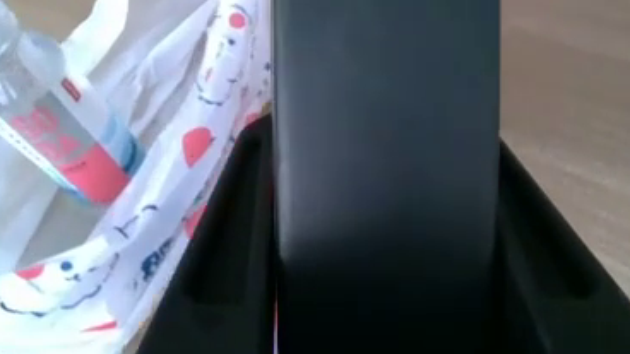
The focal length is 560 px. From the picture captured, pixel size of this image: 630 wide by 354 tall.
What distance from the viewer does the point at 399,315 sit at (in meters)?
0.086

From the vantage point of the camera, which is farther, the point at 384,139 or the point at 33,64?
the point at 33,64

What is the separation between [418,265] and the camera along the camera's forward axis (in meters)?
0.084

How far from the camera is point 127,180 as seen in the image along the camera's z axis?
36.8 centimetres

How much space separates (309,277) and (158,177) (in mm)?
258

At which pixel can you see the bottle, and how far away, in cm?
[387, 113], 8.0 cm

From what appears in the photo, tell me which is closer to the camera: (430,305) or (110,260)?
(430,305)

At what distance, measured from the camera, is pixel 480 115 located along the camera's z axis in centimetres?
8.1

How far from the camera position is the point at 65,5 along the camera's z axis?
1.881 feet

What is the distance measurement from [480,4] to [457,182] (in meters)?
0.026

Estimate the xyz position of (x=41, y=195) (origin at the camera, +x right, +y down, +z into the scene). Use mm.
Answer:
(-210, 14, 431)

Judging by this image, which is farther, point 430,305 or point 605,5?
point 605,5

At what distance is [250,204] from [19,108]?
0.241 meters

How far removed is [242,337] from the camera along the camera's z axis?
0.244ft

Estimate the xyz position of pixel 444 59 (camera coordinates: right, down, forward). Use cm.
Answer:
(1.8, -1.7, 7.9)

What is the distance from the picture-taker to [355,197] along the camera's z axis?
0.270 feet

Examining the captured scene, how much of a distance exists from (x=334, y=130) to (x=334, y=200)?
10 millimetres

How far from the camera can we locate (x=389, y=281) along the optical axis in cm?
8.5
